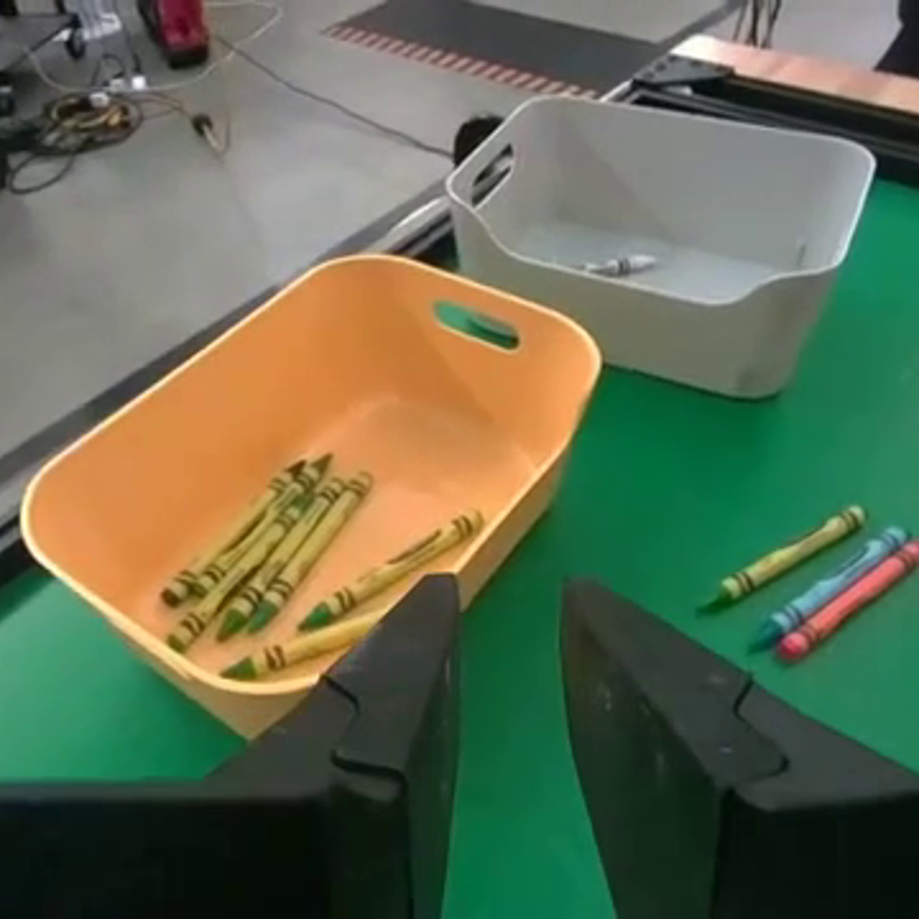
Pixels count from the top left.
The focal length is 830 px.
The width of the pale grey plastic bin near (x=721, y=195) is 7.8 in.
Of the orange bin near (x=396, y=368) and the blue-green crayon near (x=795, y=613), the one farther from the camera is the orange bin.
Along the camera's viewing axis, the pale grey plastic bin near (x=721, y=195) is 18.8 in out.
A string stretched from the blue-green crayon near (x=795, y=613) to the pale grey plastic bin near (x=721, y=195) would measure 10.5 in.
